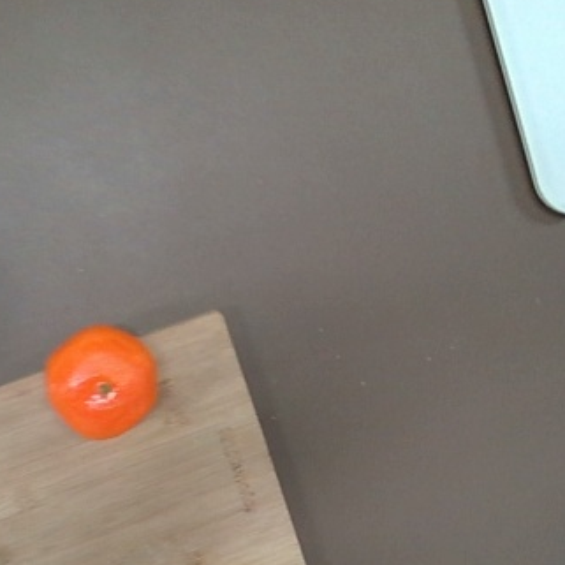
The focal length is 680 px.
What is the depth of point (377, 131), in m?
0.497
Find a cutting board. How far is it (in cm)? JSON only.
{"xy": [125, 548], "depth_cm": 50.7}
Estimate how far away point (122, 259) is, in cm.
48.9
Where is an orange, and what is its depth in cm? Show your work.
Pixel: (101, 375)
Opposite edges: (60, 413), (146, 348)
Apparent span = √((146 - 60)² + (413 - 348)²) = 108 px
True span ≈ 6.8 cm
Distance = focal length × true span / apparent span = 680 × 6.8 / 108 = 42.8 cm
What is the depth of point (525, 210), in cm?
51.9
